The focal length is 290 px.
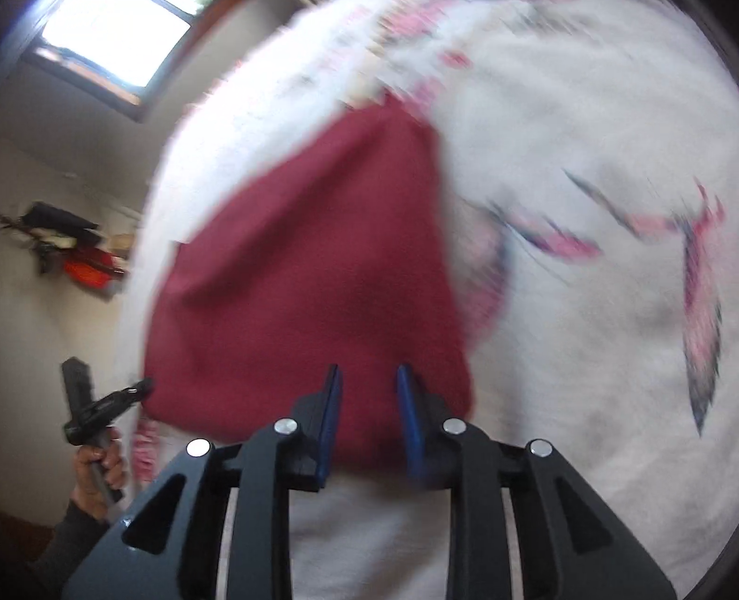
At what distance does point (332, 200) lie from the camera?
0.641 feet

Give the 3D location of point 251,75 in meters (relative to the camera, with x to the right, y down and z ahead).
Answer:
(-0.359, -0.685, 0.622)

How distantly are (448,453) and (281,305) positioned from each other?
15.1 centimetres

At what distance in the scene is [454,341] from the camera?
0.123 meters

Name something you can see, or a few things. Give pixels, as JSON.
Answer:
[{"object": "window", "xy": [112, 48]}]

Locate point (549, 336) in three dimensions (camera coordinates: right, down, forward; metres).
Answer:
(0.071, 0.014, 0.097)

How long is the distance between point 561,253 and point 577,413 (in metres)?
0.066

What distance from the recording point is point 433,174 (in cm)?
15.8

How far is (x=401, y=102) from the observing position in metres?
0.194

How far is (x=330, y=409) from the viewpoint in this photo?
0.091m

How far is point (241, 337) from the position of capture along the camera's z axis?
21.1 cm

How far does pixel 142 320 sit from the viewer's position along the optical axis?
0.436 metres

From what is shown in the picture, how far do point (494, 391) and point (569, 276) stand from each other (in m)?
0.057

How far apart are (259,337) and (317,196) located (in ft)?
0.371

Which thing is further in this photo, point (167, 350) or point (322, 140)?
point (167, 350)

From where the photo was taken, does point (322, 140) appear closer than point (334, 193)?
No

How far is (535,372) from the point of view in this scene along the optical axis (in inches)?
3.80

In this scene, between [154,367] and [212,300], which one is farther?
[154,367]
